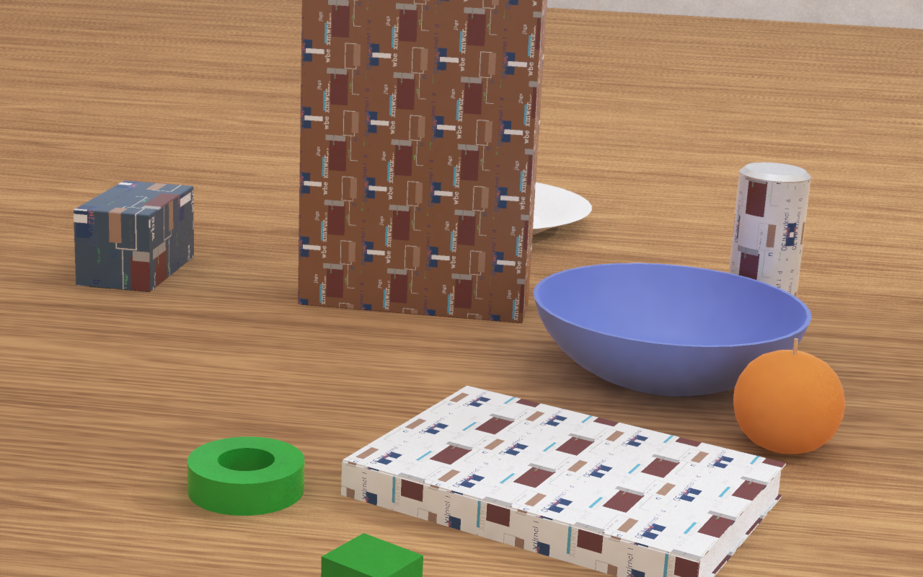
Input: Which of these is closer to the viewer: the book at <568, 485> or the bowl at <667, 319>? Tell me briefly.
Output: It's the book.
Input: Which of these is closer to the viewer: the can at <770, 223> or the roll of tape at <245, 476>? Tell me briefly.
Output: It's the roll of tape.
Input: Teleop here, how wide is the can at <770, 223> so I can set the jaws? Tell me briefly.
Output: Probably around 2.0 inches.
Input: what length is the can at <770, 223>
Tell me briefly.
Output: Roughly 3.6 inches at its longest.
